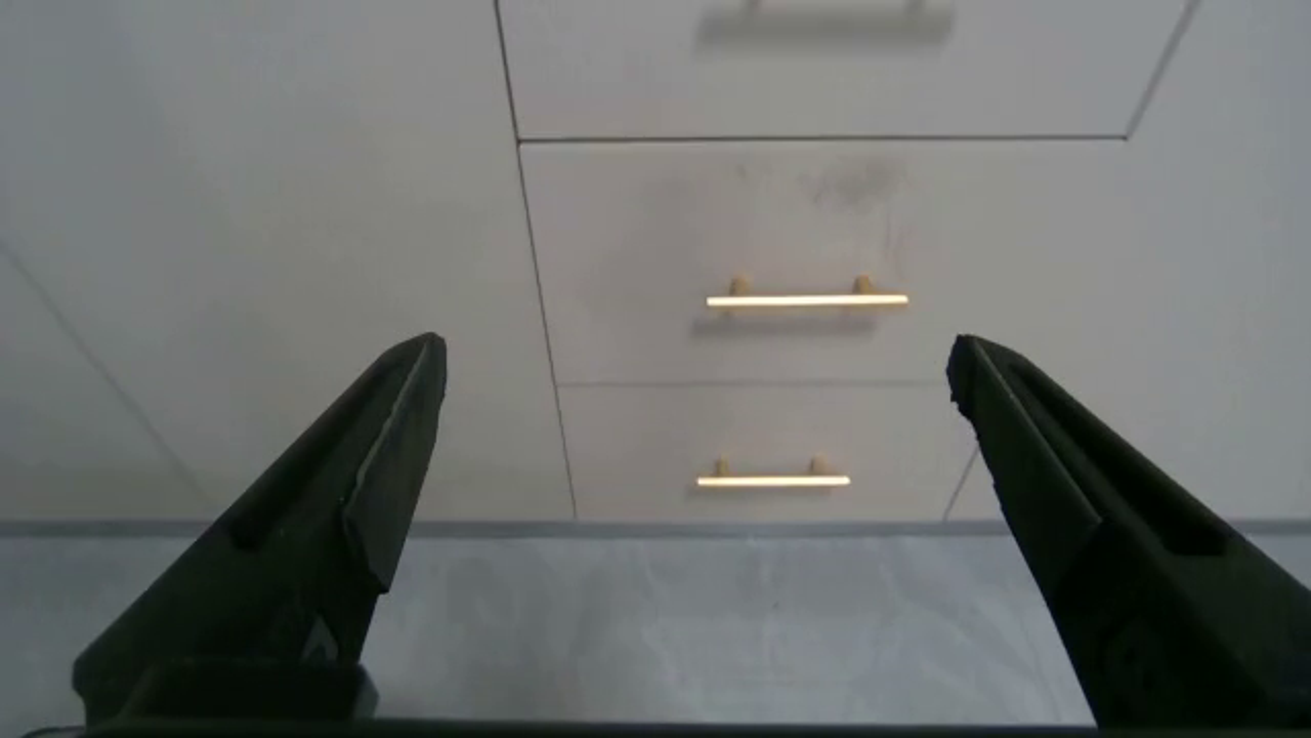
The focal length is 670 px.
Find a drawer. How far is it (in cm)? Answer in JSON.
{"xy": [629, 68], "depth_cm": 39.3}
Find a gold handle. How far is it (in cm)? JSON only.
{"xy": [863, 298], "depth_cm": 51.0}
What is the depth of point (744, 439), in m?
0.653
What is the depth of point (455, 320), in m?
0.540
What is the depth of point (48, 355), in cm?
57.0
